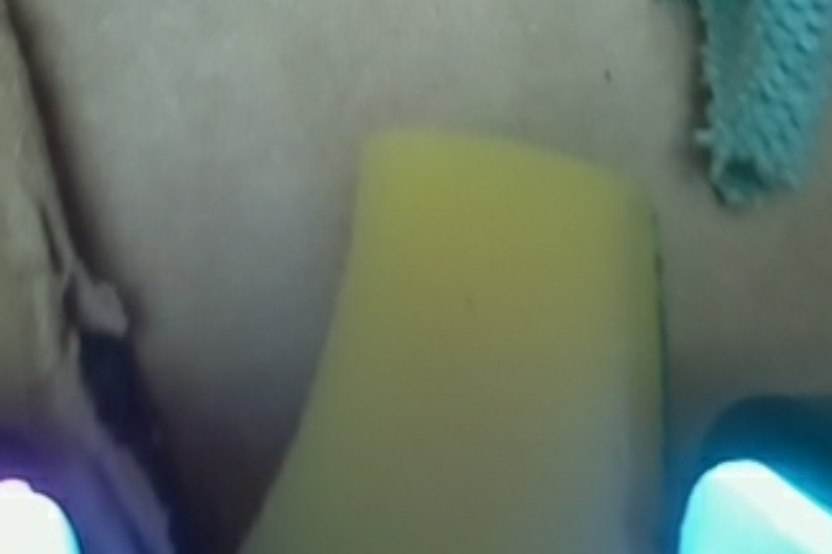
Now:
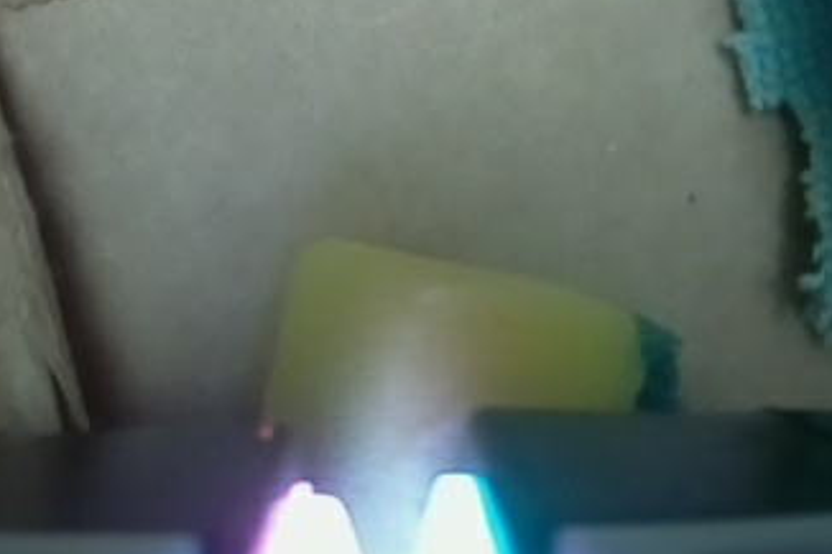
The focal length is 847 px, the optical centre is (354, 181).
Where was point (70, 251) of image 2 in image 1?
[60, 113]
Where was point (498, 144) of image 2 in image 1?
[431, 22]
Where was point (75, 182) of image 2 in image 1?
[64, 53]
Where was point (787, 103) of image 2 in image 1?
out of view
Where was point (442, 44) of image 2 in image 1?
out of view
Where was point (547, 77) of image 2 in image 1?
out of view
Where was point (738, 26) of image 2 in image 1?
out of view
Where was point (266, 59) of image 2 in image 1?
out of view
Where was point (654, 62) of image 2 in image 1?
out of view
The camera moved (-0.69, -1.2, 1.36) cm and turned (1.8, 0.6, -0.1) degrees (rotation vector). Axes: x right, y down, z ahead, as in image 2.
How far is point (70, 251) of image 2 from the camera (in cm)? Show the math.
Same point in image 1: (60, 113)
Lens distortion: small
Corrected for the turn = (60, 113) rotated by (-1.8, -0.6, 0.1) degrees = (51, 139)
Disparity in y = 139 - 251 = -112 px
Pixels from centre = 139 - 181 = -42 px
Depth = (focal length · move down - pixels from centre · move ahead) / disparity = (847 · (-1.2) - (-42) · 1.36) / (-112) = (-1016.4 - (-57.12)) / (-112) = -959.28 / (-112) = 8.6 cm
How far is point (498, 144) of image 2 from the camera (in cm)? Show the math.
Same point in image 1: (431, 22)
Lens distortion: small
Corrected for the turn = (431, 22) rotated by (-1.8, -0.6, 0.1) degrees = (422, 50)
Disparity in y = 50 - 144 = -94 px
Pixels from centre = 50 - 181 = -131 px
Depth = (focal length · move down - pixels from centre · move ahead) / disparity = (847 · (-1.2) - (-131) · 1.36) / (-94) = (-1016.4 - (-178.16)) / (-94) = -838.24 / (-94) = 8.9 cm
